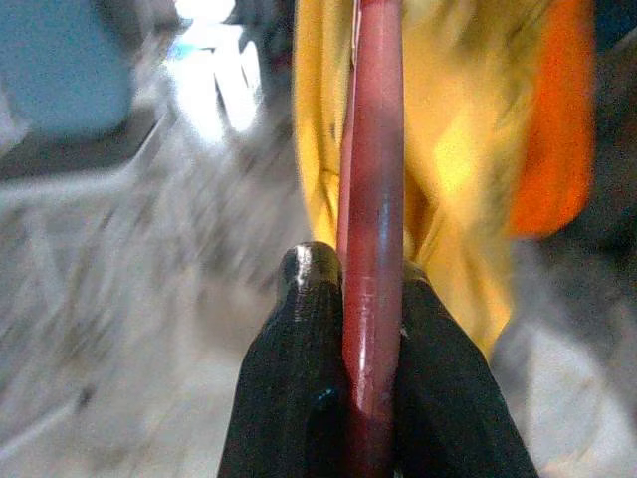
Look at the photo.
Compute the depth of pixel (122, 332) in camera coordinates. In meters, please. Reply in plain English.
In camera coordinates, pixel (122, 332) has a depth of 0.995 meters.
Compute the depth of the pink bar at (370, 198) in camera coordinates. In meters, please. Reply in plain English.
In camera coordinates, the pink bar at (370, 198) has a depth of 0.068 meters.
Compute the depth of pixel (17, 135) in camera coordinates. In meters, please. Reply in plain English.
In camera coordinates, pixel (17, 135) has a depth of 0.972 meters.
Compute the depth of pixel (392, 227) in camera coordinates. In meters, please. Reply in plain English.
In camera coordinates, pixel (392, 227) has a depth of 0.067 meters.
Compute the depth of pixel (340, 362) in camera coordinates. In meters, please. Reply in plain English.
In camera coordinates, pixel (340, 362) has a depth of 0.063 meters.
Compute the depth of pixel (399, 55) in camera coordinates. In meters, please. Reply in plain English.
In camera coordinates, pixel (399, 55) has a depth of 0.078 meters.
